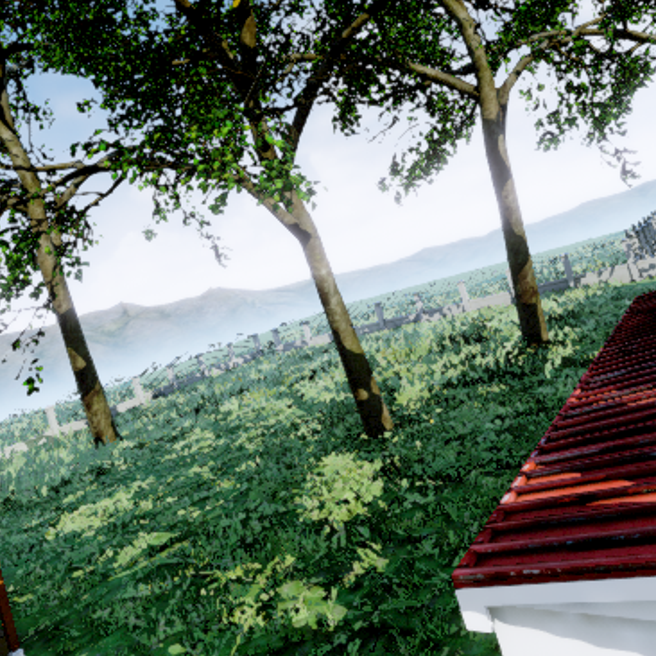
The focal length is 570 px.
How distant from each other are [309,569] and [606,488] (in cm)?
803

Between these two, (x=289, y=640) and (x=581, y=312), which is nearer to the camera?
(x=289, y=640)

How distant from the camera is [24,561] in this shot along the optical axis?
1452 centimetres

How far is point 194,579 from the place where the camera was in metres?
10.9

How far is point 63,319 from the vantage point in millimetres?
25699

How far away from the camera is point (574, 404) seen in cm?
387

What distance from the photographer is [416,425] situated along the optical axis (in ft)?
52.1

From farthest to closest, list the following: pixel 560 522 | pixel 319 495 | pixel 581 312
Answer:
pixel 581 312 > pixel 319 495 > pixel 560 522

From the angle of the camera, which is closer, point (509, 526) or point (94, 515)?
point (509, 526)

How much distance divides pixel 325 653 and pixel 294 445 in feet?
33.3

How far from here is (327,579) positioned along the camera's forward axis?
9.53 m

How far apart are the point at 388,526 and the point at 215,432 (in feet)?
46.2

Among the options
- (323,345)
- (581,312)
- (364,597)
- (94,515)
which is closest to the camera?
(364,597)

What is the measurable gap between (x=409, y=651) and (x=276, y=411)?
17.5 metres

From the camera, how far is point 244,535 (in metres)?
11.5

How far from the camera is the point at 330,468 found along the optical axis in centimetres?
1483

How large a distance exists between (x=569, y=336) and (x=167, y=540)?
625 inches

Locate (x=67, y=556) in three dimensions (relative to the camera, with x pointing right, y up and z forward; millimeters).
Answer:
(-6032, -5135, 13541)

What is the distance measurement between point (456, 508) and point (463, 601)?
347 inches

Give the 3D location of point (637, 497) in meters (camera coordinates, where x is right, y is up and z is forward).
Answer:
(1.19, -0.63, 2.41)

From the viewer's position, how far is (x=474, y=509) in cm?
1039

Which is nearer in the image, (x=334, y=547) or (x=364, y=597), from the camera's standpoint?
(x=364, y=597)

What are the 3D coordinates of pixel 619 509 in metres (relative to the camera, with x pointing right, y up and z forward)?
(1.07, -0.66, 2.31)
